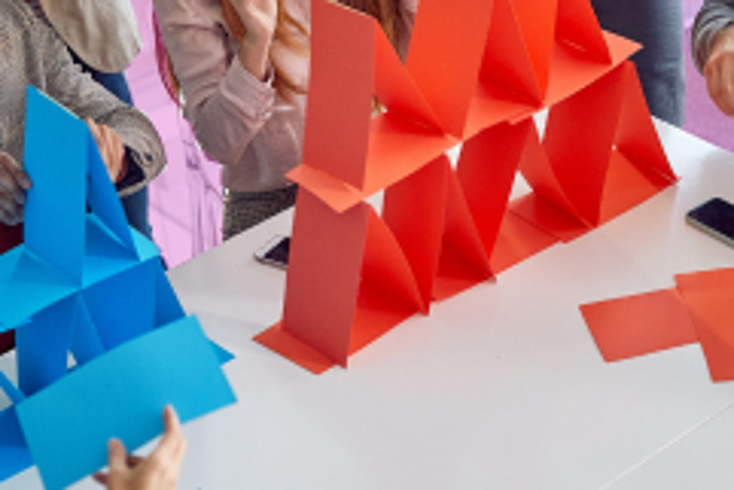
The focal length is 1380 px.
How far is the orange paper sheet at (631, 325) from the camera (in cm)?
207.0
